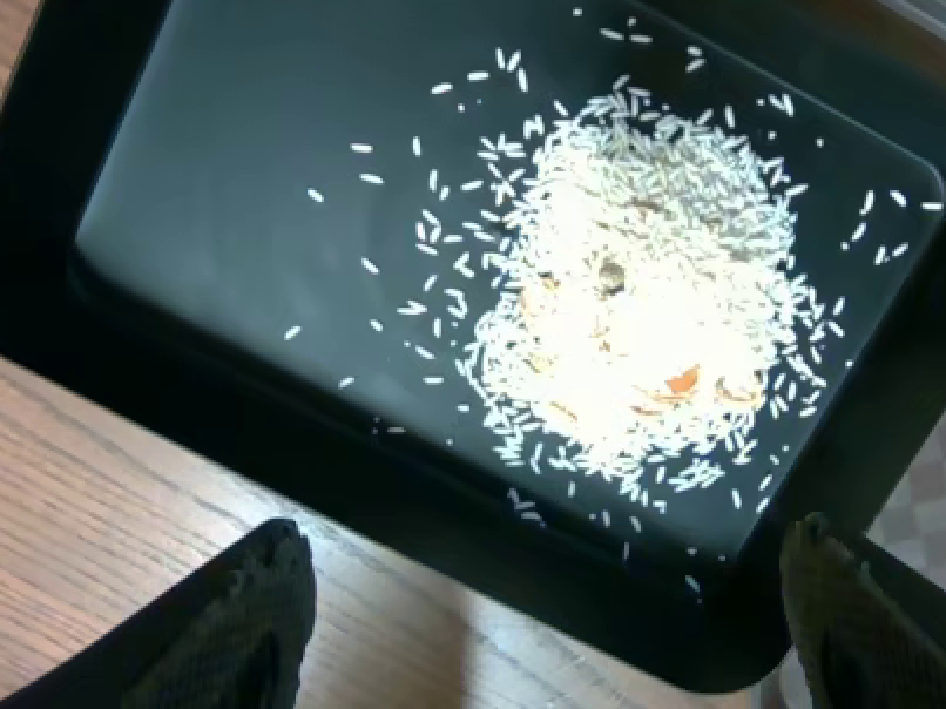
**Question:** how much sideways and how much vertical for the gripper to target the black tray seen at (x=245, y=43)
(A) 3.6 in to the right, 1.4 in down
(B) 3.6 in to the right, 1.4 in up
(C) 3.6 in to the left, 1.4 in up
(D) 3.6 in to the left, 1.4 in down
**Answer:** C

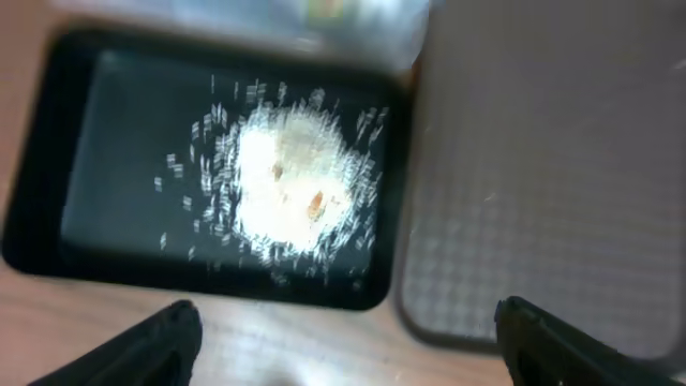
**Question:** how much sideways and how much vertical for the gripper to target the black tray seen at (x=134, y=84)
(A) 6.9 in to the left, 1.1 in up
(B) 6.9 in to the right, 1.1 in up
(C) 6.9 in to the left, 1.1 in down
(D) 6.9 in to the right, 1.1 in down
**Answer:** A

